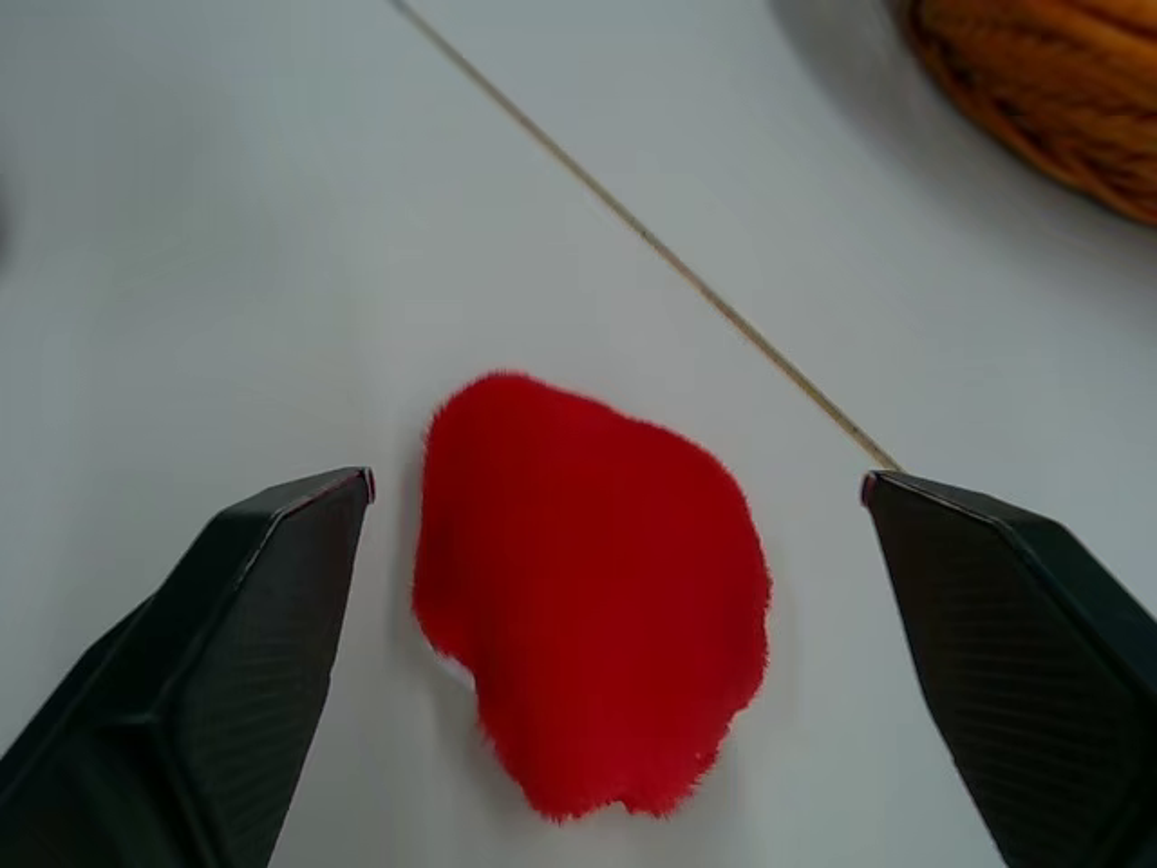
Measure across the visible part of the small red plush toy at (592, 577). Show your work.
Physical size: about 7.3 cm
Endpoints: (579, 815), (602, 404)
Size in pixels = sqrt((602 - 579)^2 + (815 - 404)^2) = 412 px
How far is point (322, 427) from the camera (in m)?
0.15
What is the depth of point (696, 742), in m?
0.11
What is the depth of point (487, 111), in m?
0.21
